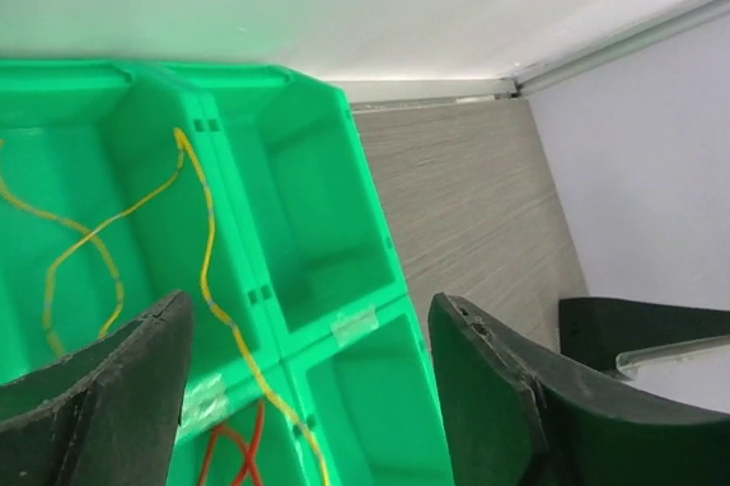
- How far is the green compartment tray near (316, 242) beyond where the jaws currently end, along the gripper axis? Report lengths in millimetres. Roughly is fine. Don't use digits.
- One hundred sixty-seven millimetres
